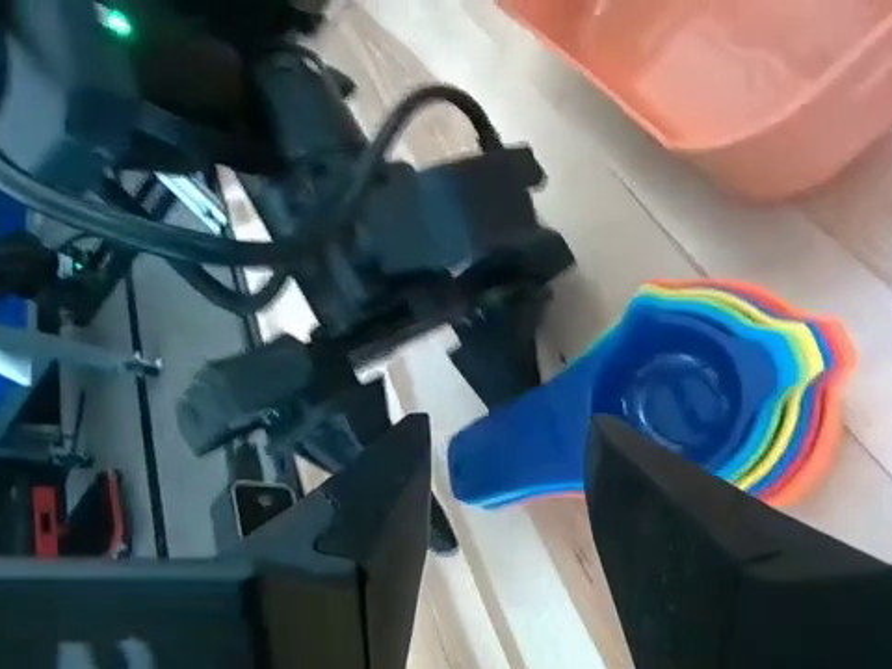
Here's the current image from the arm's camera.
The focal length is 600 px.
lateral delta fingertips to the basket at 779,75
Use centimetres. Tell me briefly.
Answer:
Should be 13.6cm right.
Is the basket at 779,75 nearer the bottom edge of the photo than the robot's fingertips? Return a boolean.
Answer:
False.
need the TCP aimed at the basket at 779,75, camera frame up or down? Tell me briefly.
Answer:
That's a move up.
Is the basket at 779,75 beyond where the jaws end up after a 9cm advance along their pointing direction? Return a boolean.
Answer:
true
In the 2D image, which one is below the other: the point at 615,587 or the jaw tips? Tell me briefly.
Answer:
The point at 615,587 appears below the jaw tips in the 2D image.
